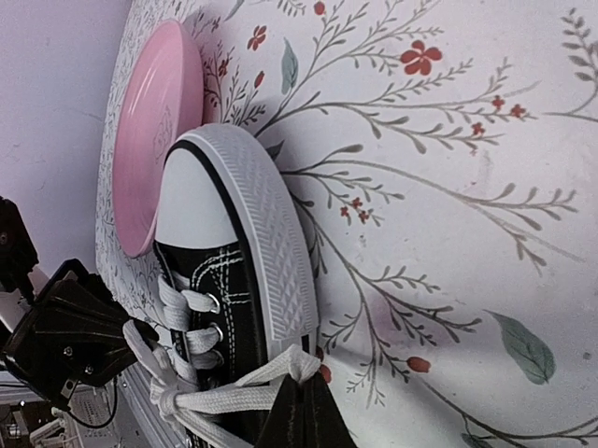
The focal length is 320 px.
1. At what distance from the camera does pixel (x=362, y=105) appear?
Roughly 10.8 cm.
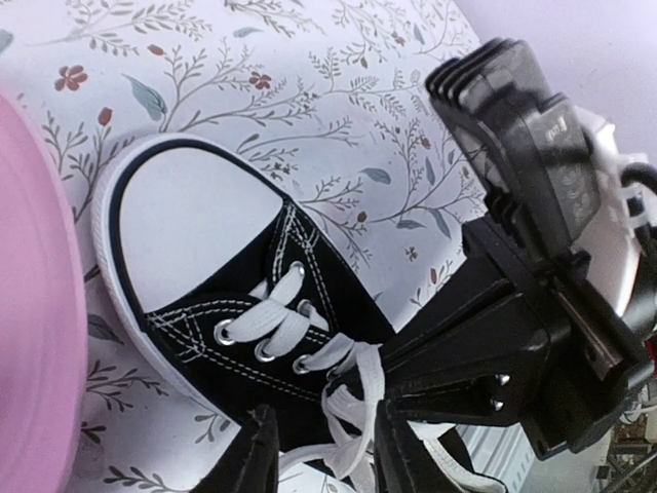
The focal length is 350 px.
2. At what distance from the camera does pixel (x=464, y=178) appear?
Roughly 28.9 cm.
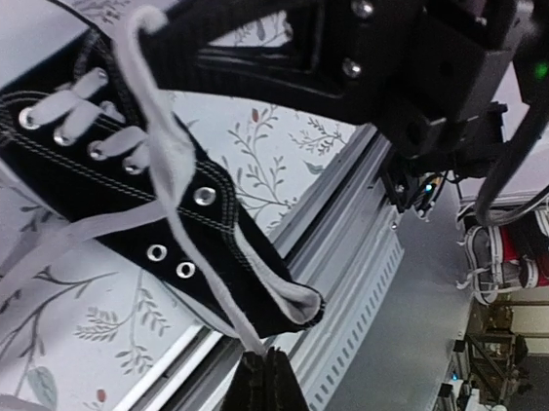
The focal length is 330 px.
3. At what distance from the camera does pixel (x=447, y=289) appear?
Roughly 55.9 cm.
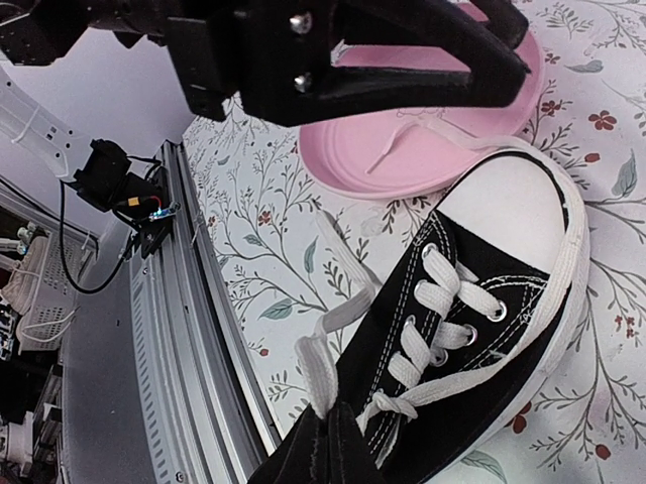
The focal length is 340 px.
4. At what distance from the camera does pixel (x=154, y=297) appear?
Roughly 37.3 cm.
